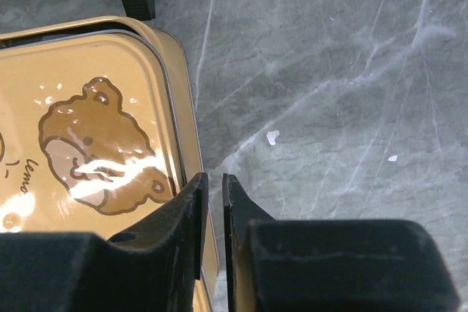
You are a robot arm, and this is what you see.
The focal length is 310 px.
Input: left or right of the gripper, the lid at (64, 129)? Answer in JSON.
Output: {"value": "left"}
